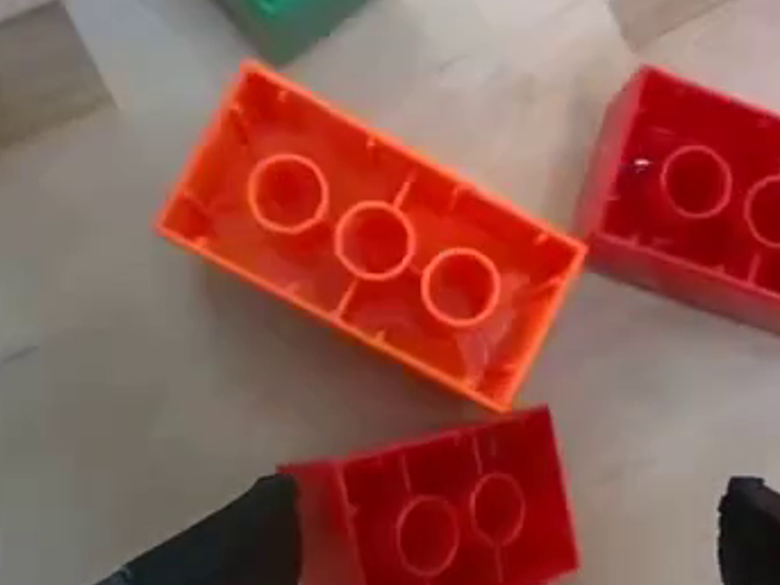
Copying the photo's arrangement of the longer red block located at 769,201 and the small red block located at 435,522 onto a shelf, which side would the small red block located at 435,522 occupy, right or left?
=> left
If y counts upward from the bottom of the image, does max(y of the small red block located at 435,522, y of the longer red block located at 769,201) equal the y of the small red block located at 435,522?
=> no
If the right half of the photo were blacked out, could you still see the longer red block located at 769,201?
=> no
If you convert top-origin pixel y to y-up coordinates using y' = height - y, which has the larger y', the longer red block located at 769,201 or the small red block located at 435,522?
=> the longer red block
